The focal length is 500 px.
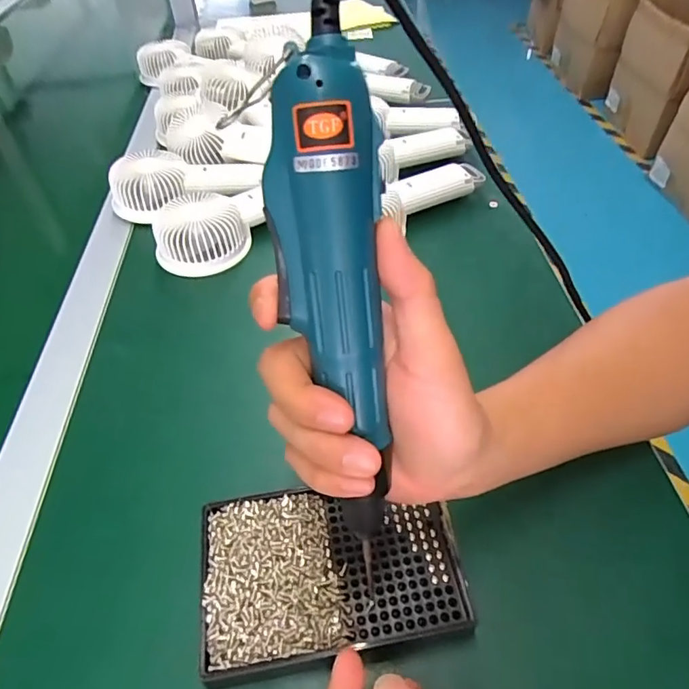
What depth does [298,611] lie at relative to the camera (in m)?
0.252

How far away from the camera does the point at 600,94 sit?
221.0 cm

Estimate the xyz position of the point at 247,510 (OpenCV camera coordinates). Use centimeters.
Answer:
(-5.6, 9.6, 28.6)

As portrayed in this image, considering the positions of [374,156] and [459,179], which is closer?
[374,156]

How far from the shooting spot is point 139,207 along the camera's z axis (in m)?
0.503

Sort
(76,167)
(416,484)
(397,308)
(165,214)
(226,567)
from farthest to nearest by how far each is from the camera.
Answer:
(76,167)
(165,214)
(226,567)
(416,484)
(397,308)

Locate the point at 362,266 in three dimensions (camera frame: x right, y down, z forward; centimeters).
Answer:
(0.7, -3.0, 19.4)

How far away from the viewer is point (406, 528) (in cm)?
28.4

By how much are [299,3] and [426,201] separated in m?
1.399

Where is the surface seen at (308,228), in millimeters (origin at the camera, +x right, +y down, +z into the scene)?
(-14, -44, 187)

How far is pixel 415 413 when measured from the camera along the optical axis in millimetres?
208

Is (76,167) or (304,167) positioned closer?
(304,167)

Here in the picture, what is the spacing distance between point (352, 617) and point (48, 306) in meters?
1.913

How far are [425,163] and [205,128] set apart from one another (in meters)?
0.242

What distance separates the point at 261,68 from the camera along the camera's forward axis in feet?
1.989

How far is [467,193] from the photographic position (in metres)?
0.510

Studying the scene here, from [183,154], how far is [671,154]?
5.662 feet

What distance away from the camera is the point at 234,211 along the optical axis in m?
0.461

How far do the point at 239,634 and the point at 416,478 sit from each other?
117 mm

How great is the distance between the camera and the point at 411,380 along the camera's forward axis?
20.6cm

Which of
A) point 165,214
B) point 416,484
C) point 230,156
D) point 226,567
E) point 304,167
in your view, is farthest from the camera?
point 230,156

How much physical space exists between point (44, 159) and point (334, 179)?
1.779 meters

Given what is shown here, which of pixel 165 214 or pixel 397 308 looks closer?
pixel 397 308
